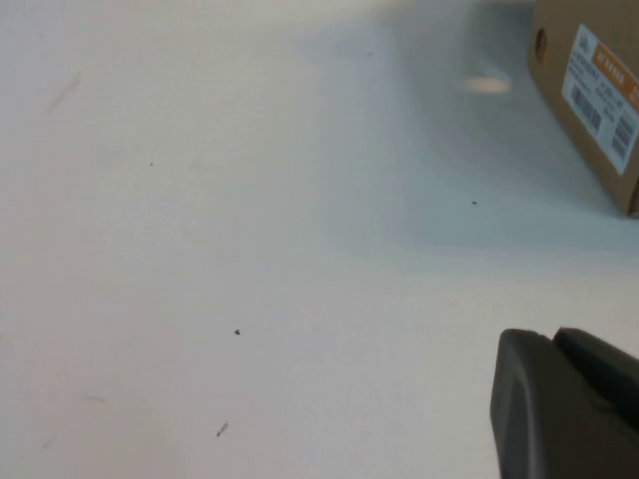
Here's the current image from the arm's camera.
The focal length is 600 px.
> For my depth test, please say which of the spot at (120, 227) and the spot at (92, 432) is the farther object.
spot at (120, 227)
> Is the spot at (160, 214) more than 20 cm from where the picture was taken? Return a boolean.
true
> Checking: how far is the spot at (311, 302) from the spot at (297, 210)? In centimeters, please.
7.7
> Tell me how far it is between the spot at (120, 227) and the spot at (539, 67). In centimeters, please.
34.0
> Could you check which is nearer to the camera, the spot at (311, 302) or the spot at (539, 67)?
spot at (311, 302)
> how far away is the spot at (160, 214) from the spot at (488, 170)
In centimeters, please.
21.0
